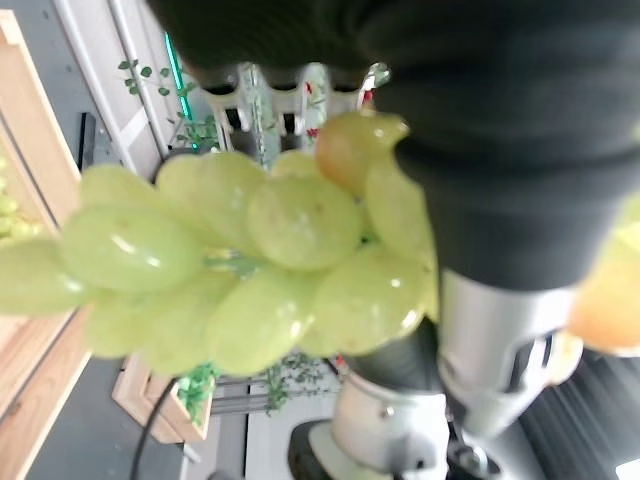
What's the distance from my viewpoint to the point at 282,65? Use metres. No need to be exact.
Approximately 0.09 m.
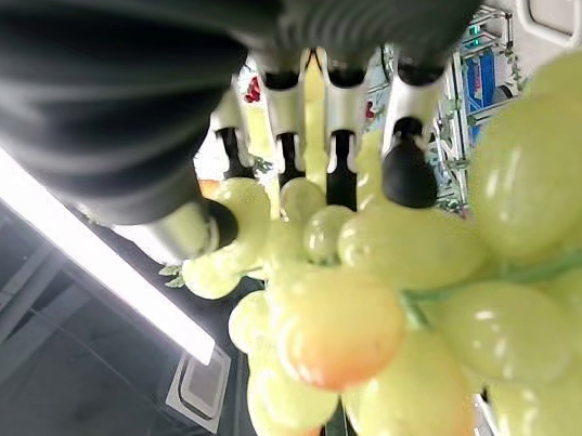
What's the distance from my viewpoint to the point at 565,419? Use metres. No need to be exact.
Approximately 0.10 m.
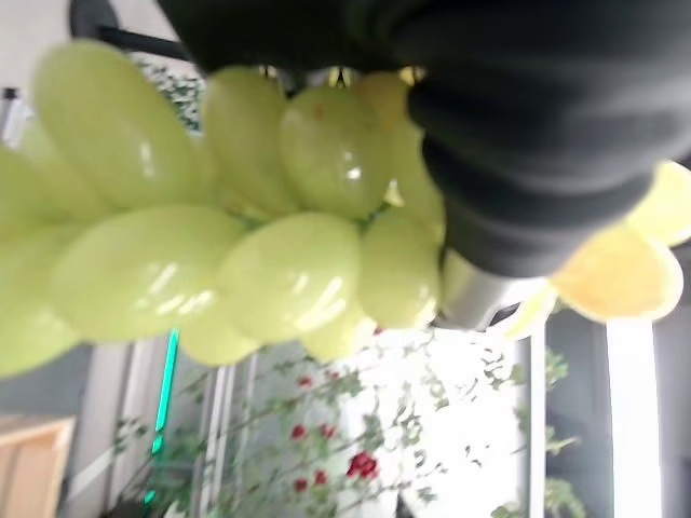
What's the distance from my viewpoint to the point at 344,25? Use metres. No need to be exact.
Approximately 0.07 m.
